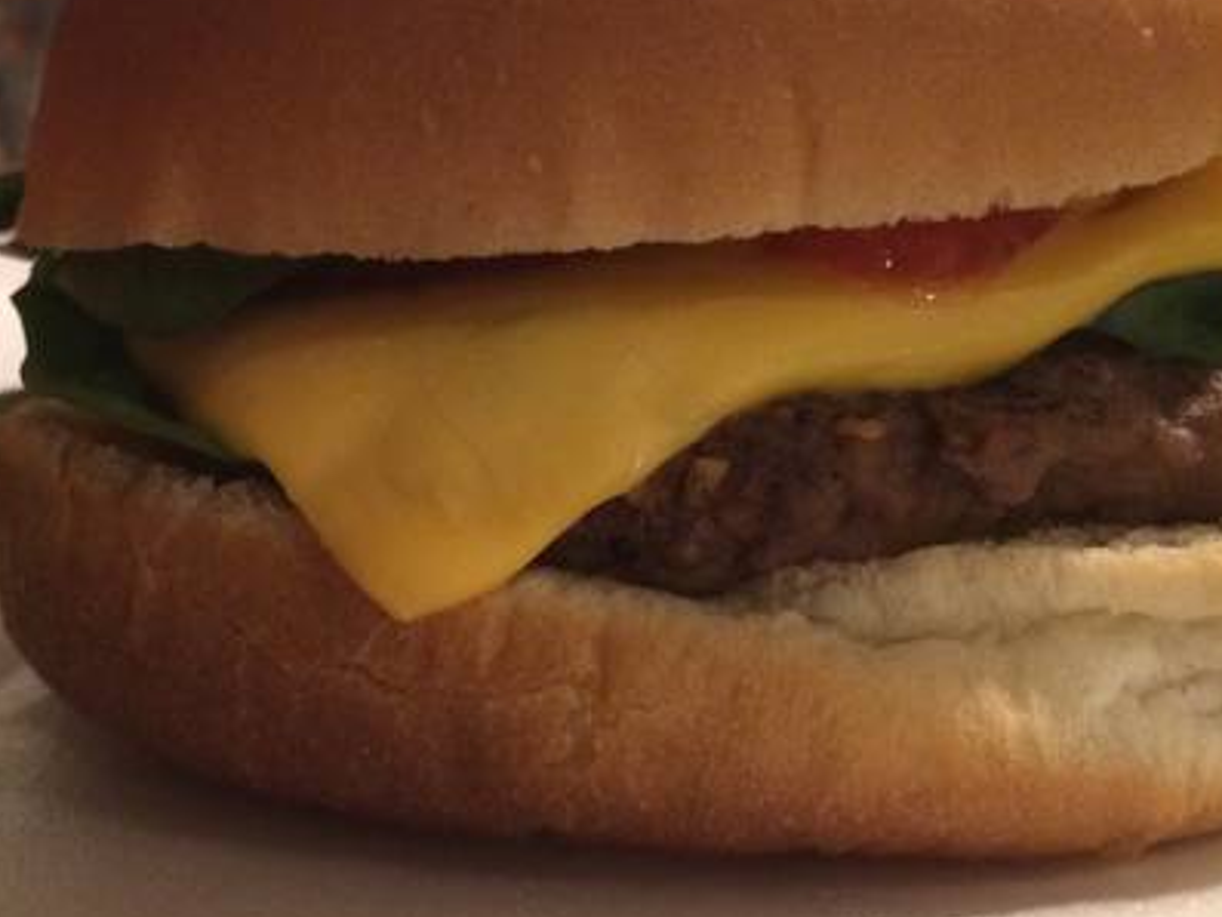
How far does the red ketchup smear lie from the point of view of this shot? Answer in inches. -> 10.0 inches
Tell me the distance from the viewpoint to the toasted bun at (694,4). Answer in inches. -> 9.7 inches
